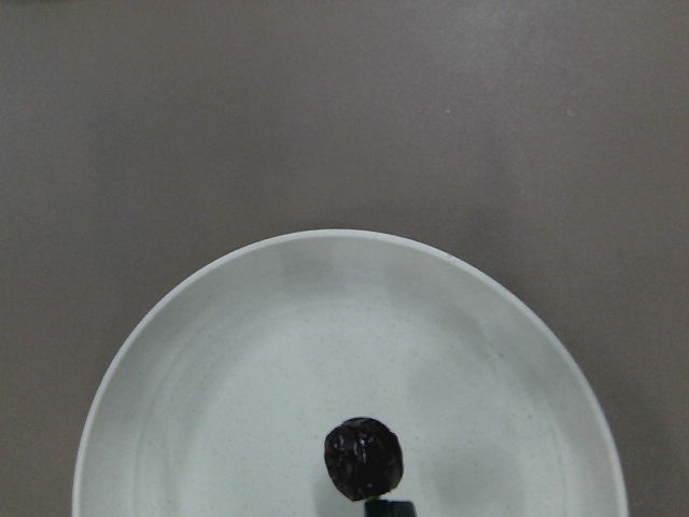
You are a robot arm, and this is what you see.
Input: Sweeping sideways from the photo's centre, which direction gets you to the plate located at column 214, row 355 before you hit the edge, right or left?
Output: Left
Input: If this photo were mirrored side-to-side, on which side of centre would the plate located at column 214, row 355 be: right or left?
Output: Right
